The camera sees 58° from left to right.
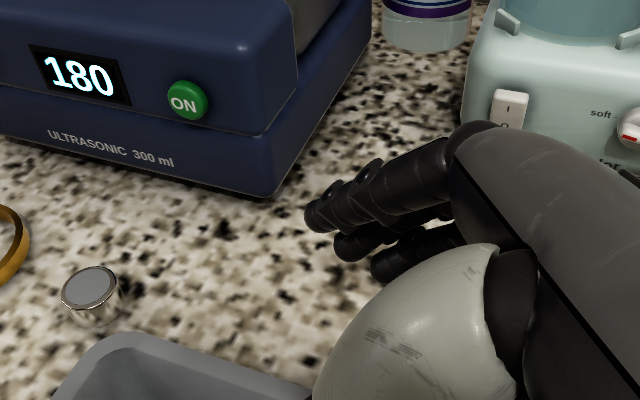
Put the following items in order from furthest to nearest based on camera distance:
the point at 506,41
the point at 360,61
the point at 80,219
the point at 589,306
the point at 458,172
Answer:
1. the point at 360,61
2. the point at 80,219
3. the point at 506,41
4. the point at 458,172
5. the point at 589,306

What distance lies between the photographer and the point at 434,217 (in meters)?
0.170

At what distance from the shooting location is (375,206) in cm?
15.0

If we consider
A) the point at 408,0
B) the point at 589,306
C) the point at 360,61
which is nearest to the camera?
the point at 589,306

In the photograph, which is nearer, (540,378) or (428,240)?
(540,378)

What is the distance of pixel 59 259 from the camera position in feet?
0.919

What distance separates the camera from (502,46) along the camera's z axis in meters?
0.275

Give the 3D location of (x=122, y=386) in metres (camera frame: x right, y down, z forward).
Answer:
(-0.073, 0.069, 0.214)

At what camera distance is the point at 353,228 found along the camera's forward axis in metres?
0.170

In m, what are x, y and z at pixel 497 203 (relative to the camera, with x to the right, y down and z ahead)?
(0.027, 0.001, 0.088)

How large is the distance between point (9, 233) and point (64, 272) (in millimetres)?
45

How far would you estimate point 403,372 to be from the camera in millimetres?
77

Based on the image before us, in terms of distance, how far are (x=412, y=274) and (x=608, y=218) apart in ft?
0.087

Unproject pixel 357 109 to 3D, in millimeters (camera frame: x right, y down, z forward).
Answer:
(23, -55, 352)

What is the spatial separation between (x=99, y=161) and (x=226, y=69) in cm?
13.2

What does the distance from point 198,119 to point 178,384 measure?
0.117 meters

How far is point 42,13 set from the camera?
0.259 m

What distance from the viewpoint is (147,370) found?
0.212m

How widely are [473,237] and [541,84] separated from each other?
205 mm

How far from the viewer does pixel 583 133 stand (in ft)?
0.924

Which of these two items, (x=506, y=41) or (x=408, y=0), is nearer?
(x=506, y=41)

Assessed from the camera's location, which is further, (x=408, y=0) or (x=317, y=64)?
(x=408, y=0)

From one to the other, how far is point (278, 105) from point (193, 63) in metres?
0.044
